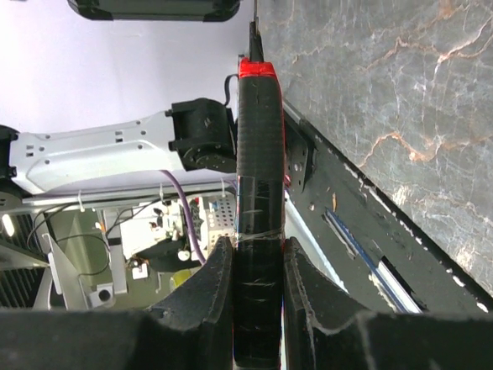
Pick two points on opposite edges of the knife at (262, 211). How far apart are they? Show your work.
True size: about 1.6 cm
Edges: (238, 211), (284, 212)
Size in the image = sqrt((284 - 238)^2 + (212 - 211)^2) = 46 px
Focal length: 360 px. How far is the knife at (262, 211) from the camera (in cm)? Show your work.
Depth = focal length * true size / size in the image = 360 * 1.6 / 46 = 12.5 cm
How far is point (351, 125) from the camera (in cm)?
33.5
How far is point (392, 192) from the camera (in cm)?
28.5
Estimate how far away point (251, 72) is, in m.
0.127
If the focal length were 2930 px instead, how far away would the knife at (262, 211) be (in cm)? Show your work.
Depth = focal length * true size / size in the image = 2930 * 1.6 / 46 = 101.9 cm
